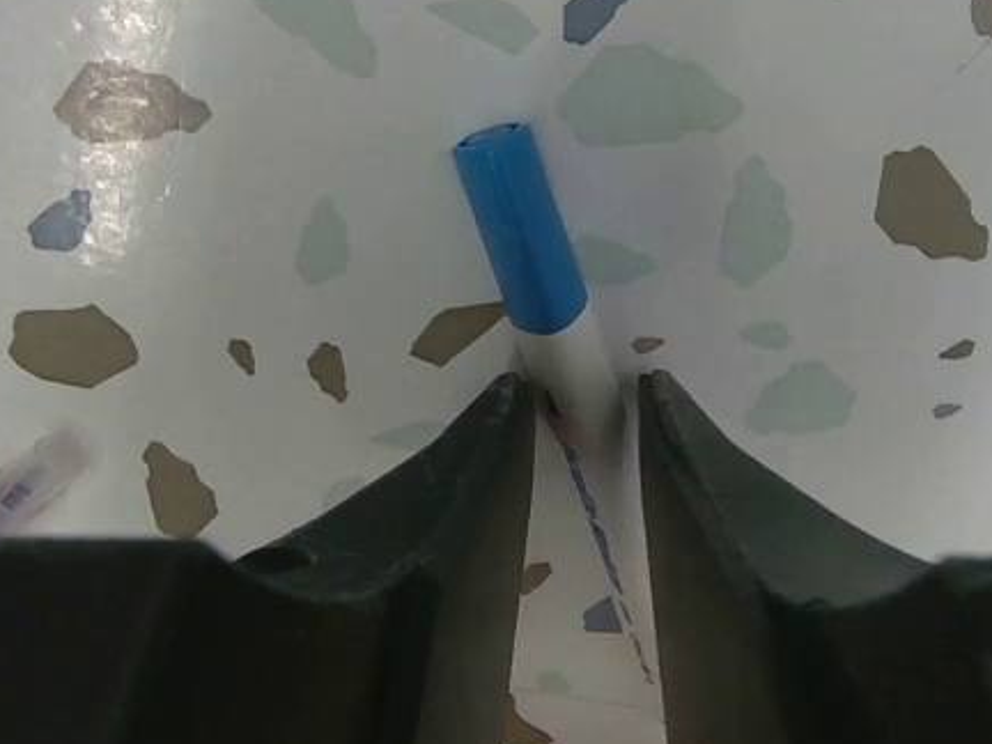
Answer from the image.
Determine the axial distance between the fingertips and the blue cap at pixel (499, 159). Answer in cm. 1.4cm.
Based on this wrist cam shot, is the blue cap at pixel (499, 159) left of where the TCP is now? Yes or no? Yes.
